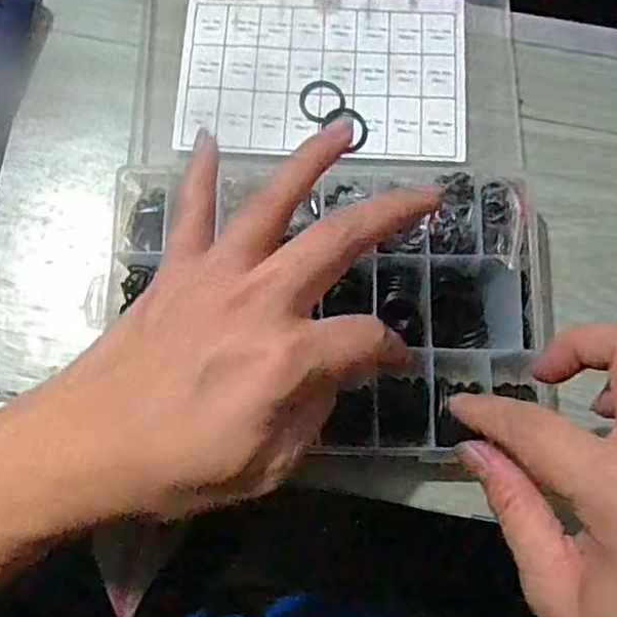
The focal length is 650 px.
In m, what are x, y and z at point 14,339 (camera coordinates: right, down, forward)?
(-0.143, 0.015, 0.313)

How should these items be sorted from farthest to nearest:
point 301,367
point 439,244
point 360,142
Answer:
point 360,142, point 439,244, point 301,367

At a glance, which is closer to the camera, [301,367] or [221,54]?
[301,367]

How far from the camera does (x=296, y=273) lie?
0.216 metres

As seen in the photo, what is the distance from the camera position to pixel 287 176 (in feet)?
0.759

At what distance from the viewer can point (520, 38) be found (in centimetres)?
35.8

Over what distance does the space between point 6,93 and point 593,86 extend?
1.023 feet

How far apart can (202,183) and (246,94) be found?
0.122m

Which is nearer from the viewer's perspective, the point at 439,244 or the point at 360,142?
the point at 439,244

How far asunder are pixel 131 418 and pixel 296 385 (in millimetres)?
53

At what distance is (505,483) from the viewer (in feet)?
0.755

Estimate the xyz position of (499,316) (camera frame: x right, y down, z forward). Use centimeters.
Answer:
(8.6, 0.4, 29.2)

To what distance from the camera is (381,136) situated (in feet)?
1.099

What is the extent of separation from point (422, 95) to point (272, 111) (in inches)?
3.10

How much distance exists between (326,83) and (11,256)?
0.184m

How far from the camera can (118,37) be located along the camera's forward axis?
35.8cm

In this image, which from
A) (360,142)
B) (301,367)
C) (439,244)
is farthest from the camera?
(360,142)

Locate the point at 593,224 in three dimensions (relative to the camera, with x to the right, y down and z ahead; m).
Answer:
(0.144, -0.042, 0.330)

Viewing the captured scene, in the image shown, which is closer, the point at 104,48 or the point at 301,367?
the point at 301,367

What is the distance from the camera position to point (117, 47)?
0.355 metres

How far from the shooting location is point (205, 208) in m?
0.238

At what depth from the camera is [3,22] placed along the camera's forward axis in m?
0.343

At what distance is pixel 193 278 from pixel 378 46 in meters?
0.197
